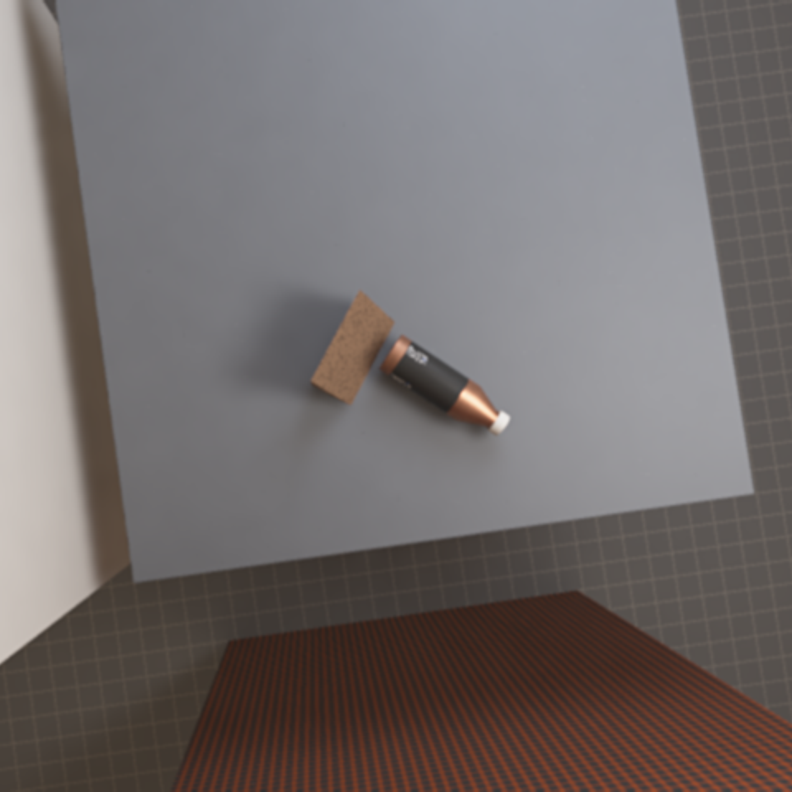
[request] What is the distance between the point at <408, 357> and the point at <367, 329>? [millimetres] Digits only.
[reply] 64
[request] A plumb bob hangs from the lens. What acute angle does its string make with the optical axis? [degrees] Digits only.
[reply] 6
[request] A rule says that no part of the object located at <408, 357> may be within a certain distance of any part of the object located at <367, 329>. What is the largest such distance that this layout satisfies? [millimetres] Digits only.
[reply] 11
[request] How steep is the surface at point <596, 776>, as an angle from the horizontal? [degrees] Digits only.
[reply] 90
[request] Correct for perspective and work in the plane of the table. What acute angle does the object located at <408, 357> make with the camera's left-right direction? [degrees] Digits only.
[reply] 33
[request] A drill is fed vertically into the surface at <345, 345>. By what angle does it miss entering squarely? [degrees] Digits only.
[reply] 59
